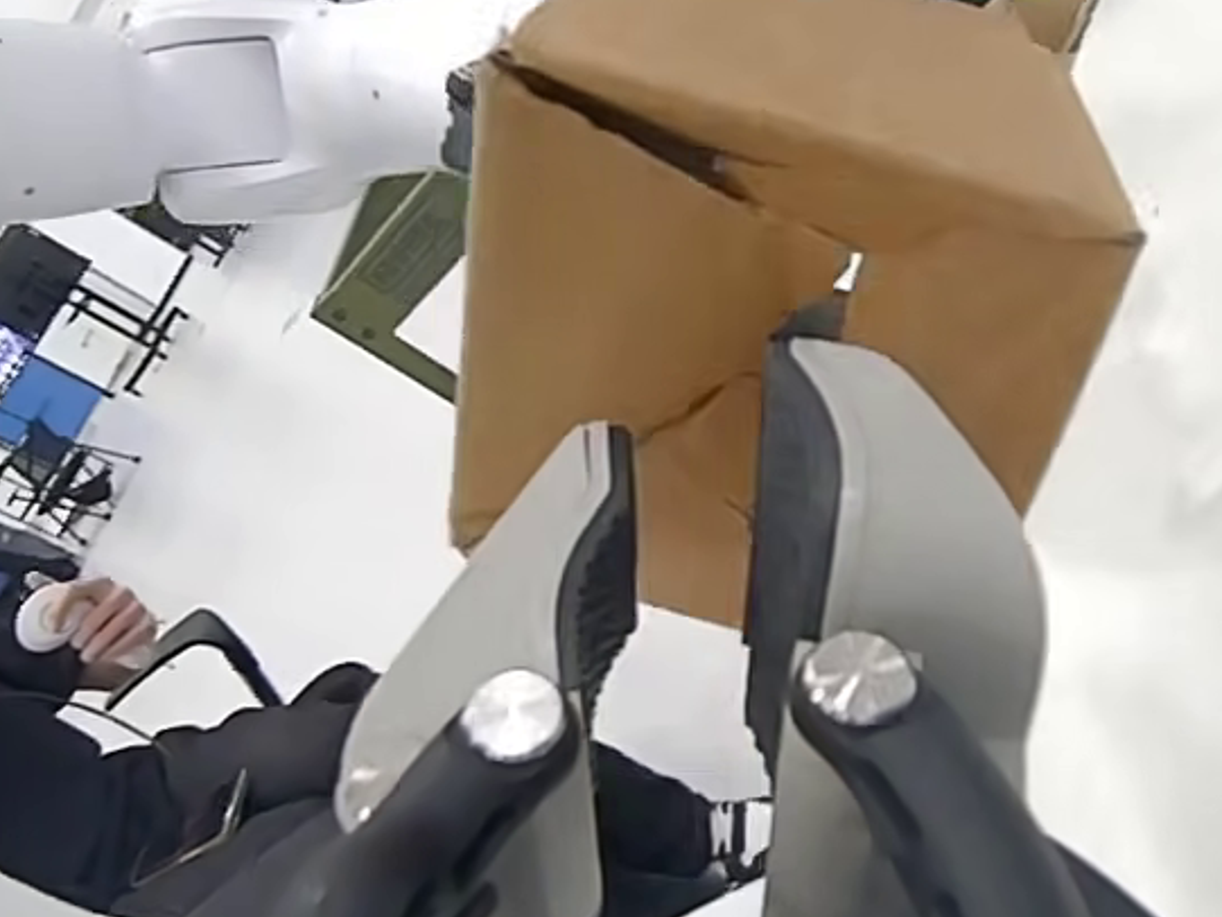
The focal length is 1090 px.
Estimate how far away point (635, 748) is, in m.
1.50
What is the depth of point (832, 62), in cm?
14.7
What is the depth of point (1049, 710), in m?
0.38
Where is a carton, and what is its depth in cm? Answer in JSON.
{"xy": [780, 188], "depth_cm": 13.1}
